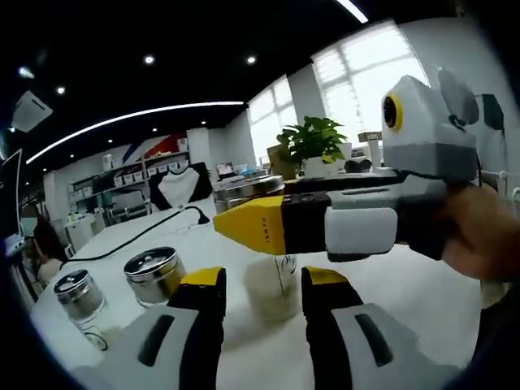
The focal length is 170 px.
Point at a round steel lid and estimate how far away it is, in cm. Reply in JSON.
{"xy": [258, 186], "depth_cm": 10.8}
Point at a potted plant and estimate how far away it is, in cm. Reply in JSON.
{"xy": [309, 144], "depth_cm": 85.4}
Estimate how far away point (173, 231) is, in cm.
44.8
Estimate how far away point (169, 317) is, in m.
0.05
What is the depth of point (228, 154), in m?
5.40
